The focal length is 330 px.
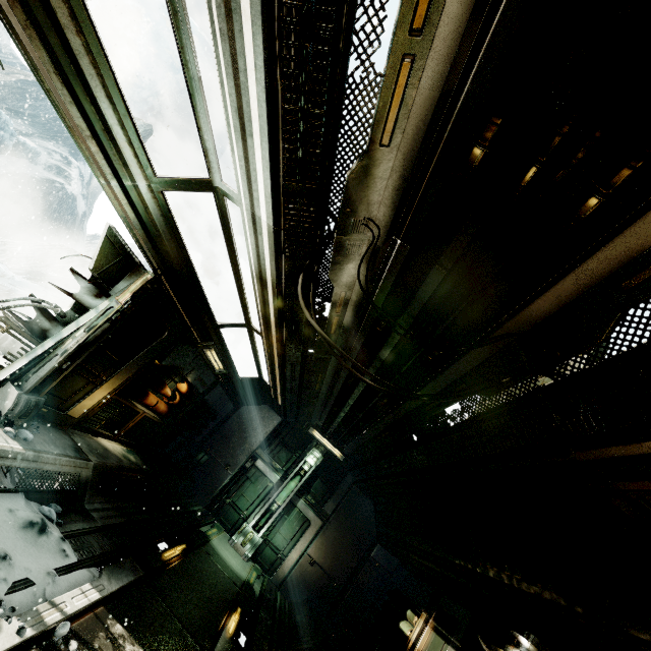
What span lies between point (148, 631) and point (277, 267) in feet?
15.9

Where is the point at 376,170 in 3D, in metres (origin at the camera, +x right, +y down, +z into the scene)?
(0.46, -1.39, 2.92)

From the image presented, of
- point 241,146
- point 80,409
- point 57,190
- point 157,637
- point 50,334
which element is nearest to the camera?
point 241,146

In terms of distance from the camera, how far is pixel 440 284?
3.48 metres

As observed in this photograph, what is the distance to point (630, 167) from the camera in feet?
6.24

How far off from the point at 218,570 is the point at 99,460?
13.7ft

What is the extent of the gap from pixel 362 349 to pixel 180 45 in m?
4.22

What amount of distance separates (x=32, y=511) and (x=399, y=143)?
5.66 meters

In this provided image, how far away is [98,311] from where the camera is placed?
4891 millimetres

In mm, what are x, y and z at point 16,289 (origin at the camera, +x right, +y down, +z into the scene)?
(-14286, -1671, 15062)

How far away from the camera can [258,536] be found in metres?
10.8

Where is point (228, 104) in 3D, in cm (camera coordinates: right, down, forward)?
(-83, -189, 278)

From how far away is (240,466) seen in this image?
1216 centimetres

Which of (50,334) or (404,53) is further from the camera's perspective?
(50,334)

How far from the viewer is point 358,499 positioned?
12055mm

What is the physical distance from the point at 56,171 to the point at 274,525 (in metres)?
56.0

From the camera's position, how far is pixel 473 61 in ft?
7.30

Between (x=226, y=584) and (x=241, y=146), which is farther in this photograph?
(x=226, y=584)

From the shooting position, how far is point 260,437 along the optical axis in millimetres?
12688

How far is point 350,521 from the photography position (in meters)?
11.7

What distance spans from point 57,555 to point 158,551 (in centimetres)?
253

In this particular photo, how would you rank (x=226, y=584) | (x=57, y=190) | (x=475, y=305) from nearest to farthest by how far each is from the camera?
(x=475, y=305), (x=226, y=584), (x=57, y=190)

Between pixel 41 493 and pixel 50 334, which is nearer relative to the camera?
pixel 41 493
